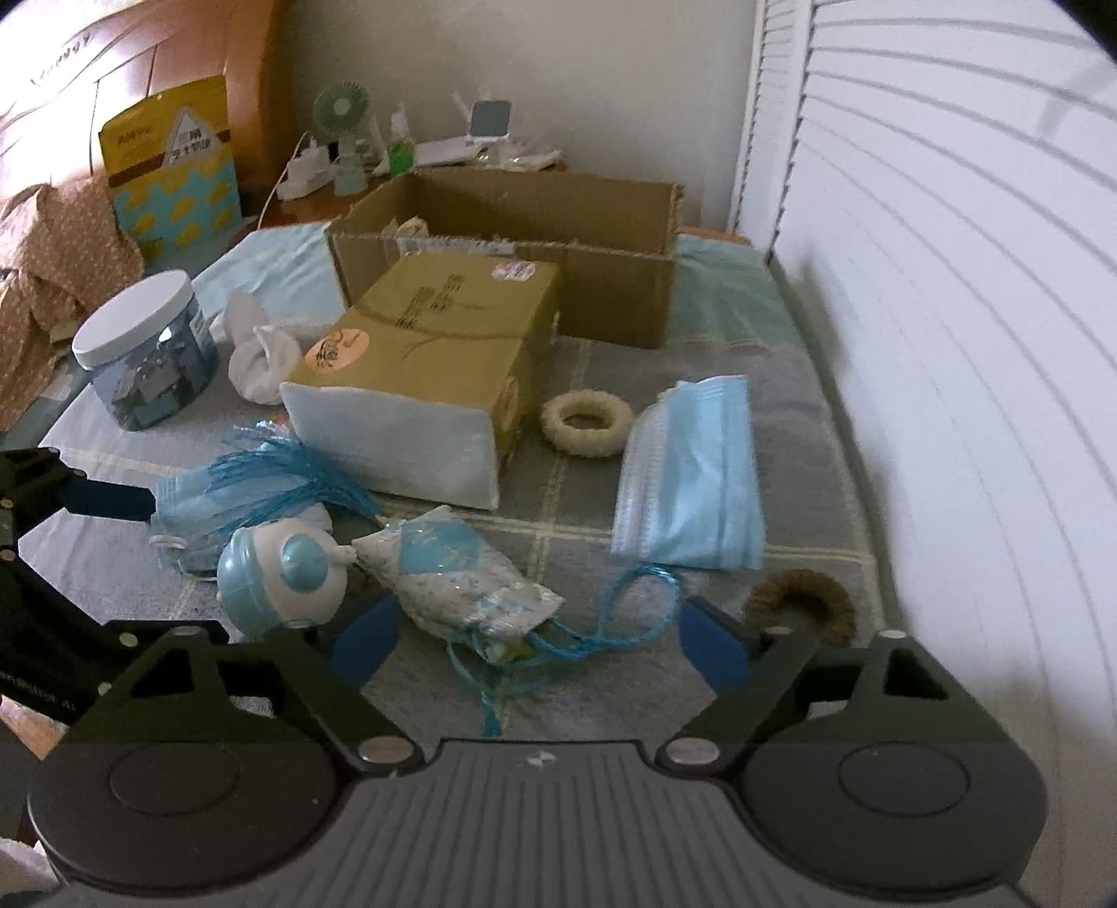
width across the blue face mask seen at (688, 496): 5.5 cm
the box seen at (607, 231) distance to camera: 38.1 cm
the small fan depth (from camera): 65.8 cm
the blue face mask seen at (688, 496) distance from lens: 19.8 cm
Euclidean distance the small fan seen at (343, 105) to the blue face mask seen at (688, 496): 86.9 cm
